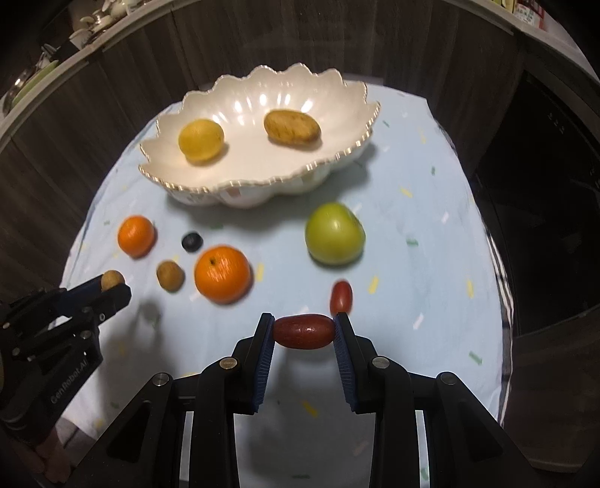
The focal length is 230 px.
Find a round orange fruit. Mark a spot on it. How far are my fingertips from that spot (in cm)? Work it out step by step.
Where the fingertips would meet: pixel (305, 323), depth ≈ 12.9 cm
Round orange fruit: pixel (221, 271), depth ≈ 16.5 cm
Forward = object depth − fingertip depth = 16.5 − 12.9 = 3.6 cm
Right of the fingertips ≈ -6.2 cm
Down from the fingertips ≈ -2.7 cm
Total distance = √(forward² + right² + down²) = √(3.6² + (-6.2)² + (-2.7)²) = 7.7 cm
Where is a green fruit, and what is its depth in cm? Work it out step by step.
Position in the image: (334, 234)
Edge pixels: (319, 206), (347, 262)
Size in the image = √((347 − 319)² + (262 − 206)²) = 63 px
True size ≈ 4.8 cm
Depth = focal length × true size ÷ size in the image = 230 × 4.8 ÷ 63 = 17.5 cm
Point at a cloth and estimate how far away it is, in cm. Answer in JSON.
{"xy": [422, 280], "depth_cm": 18.3}
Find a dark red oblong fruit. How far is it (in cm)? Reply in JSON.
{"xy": [309, 331], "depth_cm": 10.7}
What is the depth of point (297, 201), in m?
0.230
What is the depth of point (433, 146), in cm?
25.1
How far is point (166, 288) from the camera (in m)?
0.184
